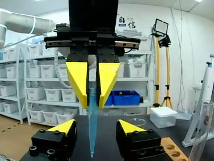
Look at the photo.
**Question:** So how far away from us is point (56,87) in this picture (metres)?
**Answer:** 2.40 metres

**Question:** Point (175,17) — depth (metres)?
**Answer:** 2.26 metres

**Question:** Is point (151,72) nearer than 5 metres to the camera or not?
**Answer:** yep

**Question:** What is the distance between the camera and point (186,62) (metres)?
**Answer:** 2.30 metres

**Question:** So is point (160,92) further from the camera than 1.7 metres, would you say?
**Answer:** yep

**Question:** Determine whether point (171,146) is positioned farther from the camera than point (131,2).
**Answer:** nope

